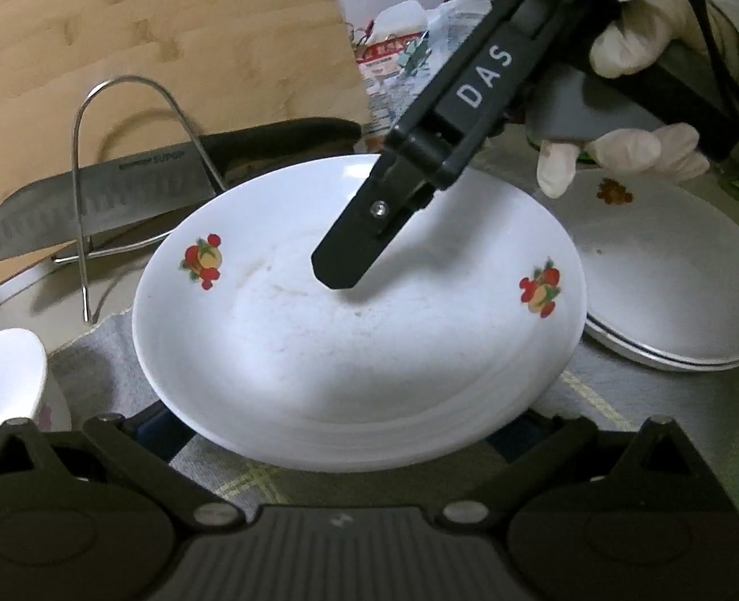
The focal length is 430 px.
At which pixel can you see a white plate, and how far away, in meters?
(345, 350), 0.173 meters

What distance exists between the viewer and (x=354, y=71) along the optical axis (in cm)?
32.4

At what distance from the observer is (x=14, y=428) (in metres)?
0.07

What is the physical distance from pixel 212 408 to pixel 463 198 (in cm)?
14.9

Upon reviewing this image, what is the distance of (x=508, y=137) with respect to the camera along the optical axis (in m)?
0.42

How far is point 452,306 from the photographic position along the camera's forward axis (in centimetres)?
18.1

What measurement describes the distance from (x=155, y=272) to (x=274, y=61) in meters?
0.21

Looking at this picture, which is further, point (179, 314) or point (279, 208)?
point (279, 208)

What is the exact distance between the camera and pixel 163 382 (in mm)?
118

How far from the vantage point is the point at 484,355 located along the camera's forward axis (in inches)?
6.30

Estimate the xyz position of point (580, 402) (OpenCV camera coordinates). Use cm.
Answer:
(10.3, 5.0, 18.5)

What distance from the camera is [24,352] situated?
173 millimetres

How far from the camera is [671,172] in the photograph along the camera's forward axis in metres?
0.14

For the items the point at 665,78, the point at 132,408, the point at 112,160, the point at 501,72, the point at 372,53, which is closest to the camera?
the point at 501,72

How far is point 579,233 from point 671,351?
0.360ft

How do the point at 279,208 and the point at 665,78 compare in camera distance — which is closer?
the point at 665,78

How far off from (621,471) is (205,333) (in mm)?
153

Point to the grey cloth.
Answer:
[116,362]

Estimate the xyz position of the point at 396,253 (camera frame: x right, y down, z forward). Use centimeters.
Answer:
(1.3, -2.2, 20.4)
